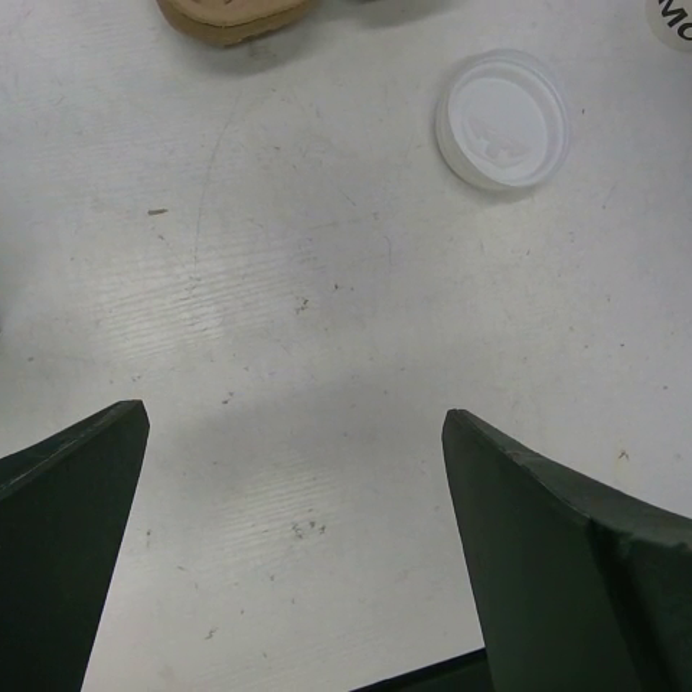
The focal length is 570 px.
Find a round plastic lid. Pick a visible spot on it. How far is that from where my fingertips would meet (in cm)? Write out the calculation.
Where the fingertips would meet: at (292, 417), depth ≈ 14.9 cm
Round plastic lid: at (503, 120), depth ≈ 38.9 cm
Ahead = object depth − fingertip depth = 38.9 − 14.9 = 24.0 cm
Right of the fingertips ≈ 13.8 cm
Down from the fingertips ≈ -17.7 cm
Distance = √(ahead² + right² + down²) = √(24.0² + 13.8² + (-17.7)²) = 32.9 cm
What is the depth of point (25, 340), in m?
0.35
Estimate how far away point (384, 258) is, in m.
0.39
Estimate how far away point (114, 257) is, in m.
0.36
